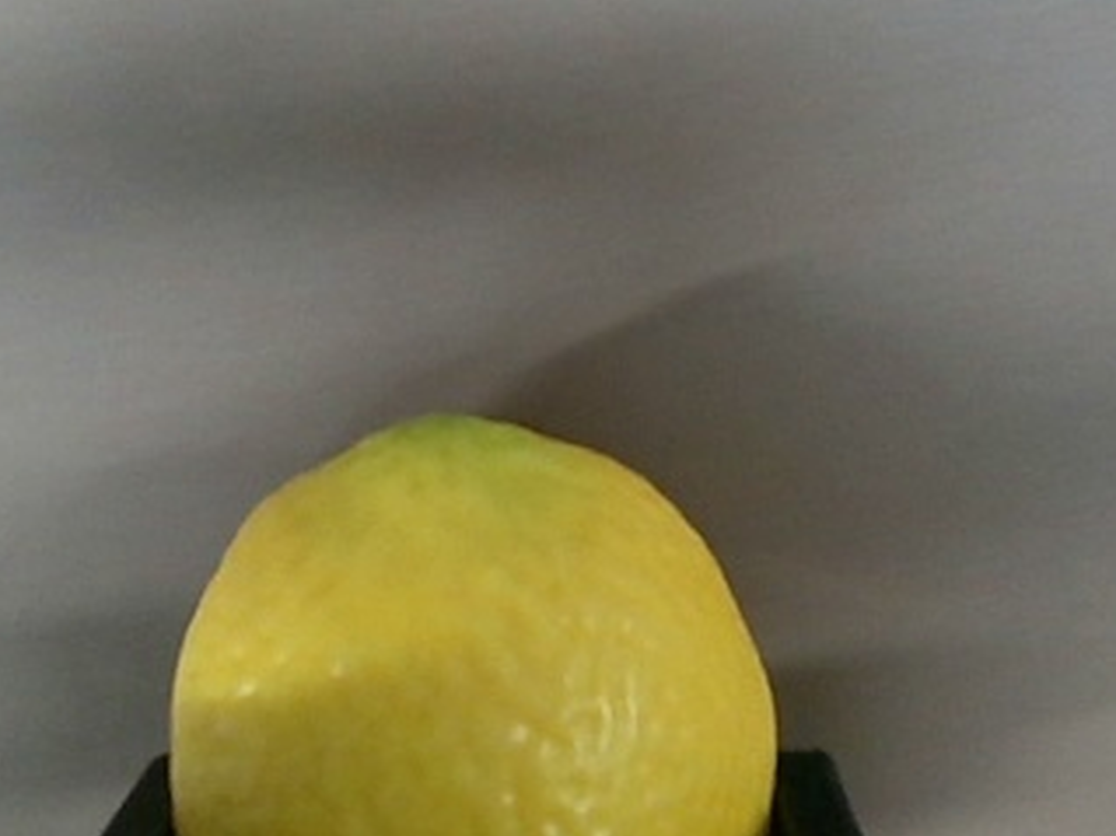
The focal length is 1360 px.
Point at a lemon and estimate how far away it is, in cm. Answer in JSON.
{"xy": [477, 715], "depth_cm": 12.7}
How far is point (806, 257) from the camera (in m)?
0.159
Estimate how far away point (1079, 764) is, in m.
0.174
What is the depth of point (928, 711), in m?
0.174
